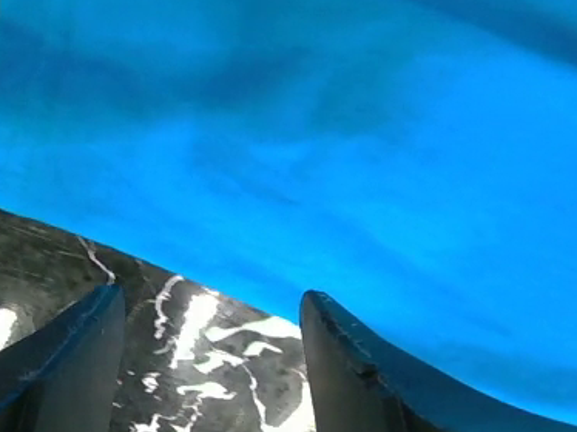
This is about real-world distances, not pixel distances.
Pixel (121, 246) to pixel (104, 233), how far? Tell me briefly.
About 0.007 metres, straight-line.
what depth is pixel (540, 199) at
Tell me briefly.
0.178 metres, roughly.
Report the depth difference of pixel (121, 246) with respect to pixel (258, 50). Tell me briefly.
Roughly 0.036 metres farther from the camera.
